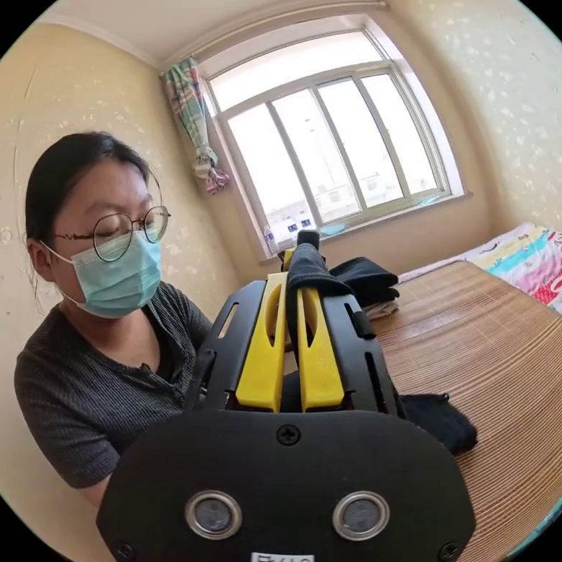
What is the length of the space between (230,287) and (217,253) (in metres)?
0.321

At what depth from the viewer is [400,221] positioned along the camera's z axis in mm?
1430

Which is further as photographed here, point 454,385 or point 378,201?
point 378,201

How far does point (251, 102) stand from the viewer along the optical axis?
149.7cm

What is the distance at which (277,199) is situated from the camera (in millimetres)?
1755

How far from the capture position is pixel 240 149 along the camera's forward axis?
5.446 ft

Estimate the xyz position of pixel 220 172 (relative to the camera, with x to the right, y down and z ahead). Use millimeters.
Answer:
(-510, -909, 1511)

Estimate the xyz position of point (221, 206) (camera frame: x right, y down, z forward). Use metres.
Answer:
(-0.543, -0.676, 1.716)

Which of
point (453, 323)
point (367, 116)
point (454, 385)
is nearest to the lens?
point (454, 385)

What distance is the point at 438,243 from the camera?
1.393 metres

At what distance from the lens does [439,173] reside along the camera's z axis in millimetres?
1357

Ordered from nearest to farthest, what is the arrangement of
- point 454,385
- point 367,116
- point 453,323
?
point 454,385 → point 453,323 → point 367,116

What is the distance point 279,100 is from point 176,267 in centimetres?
177.1

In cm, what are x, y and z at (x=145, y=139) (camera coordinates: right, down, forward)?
(-98.8, -102.0, 104.9)

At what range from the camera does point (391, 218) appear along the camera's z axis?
1.437 meters

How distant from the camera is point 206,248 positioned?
1.549 metres

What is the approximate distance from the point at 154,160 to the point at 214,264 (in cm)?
93.7

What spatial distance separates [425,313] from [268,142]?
182.8 centimetres

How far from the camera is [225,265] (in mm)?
1764

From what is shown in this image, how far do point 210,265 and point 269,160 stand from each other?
1088mm

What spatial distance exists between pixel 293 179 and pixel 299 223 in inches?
16.08

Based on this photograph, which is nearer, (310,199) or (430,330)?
(430,330)
